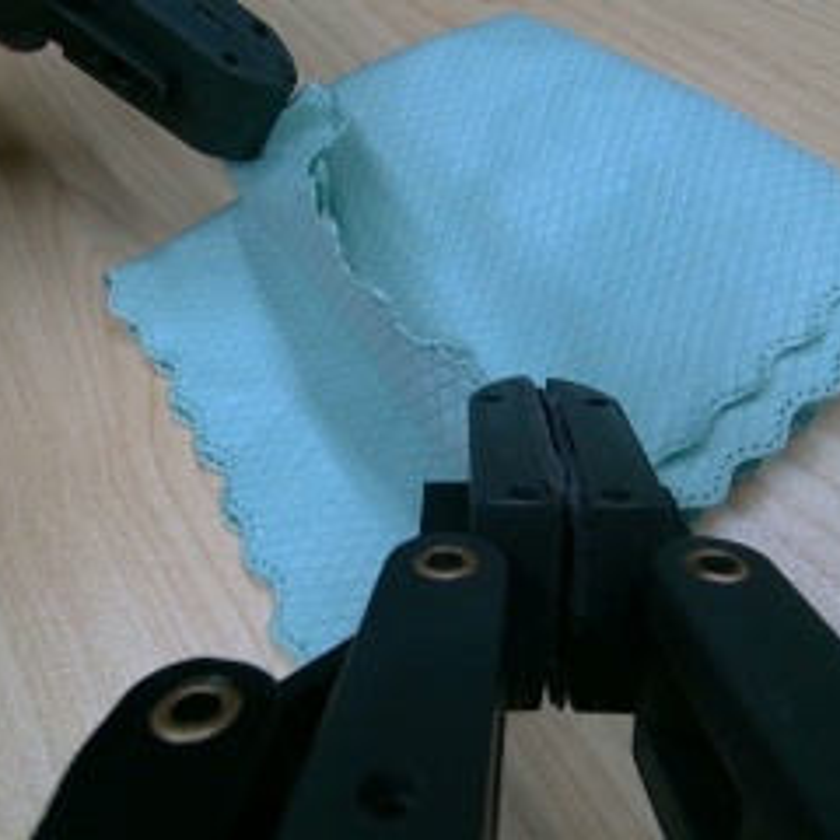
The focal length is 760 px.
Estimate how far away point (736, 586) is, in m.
0.066
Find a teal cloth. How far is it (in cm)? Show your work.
Location: (516, 211)
Edges: (200, 451), (801, 150)
Apparent size = sqrt((801 - 200)^2 + (451 - 150)^2) = 672 px
Physical size: about 12.5 cm
Distance from the camera = focal length * physical size / apparent size = 760 * 12.5 / 672 = 14.1 cm
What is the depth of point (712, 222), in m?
0.134
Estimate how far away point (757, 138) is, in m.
0.145
